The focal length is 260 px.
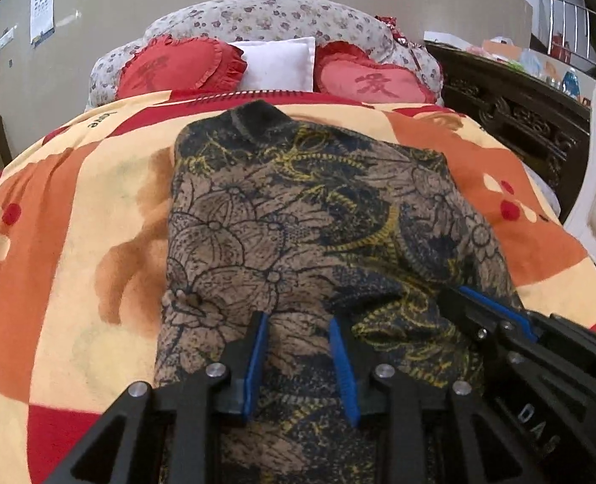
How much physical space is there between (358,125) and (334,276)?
166 mm

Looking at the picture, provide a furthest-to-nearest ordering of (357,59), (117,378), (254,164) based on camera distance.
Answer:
(357,59), (254,164), (117,378)

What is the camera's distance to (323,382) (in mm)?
91

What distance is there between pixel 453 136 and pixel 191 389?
0.394 m

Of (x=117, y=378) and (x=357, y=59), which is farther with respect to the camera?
(x=357, y=59)

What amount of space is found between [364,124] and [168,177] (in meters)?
0.183

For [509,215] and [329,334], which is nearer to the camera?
[329,334]

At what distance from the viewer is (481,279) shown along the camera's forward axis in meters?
0.123

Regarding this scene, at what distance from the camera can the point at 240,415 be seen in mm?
60

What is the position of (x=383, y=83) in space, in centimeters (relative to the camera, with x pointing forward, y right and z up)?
(64.9, 25.7, 48.2)

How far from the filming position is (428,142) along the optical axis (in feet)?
0.795

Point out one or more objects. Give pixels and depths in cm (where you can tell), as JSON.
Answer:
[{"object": "dark carved cabinet", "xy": [518, 123]}, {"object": "white pillow", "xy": [279, 62], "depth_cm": 59.7}]

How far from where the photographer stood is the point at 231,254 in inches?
4.86

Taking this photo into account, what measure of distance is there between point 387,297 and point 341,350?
45 millimetres

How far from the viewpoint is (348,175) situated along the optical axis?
14.9cm

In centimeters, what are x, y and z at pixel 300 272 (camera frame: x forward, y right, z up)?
(12.3, 0.1, -1.4)

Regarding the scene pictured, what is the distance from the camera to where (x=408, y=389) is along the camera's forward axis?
6.3 cm

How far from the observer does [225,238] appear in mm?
126
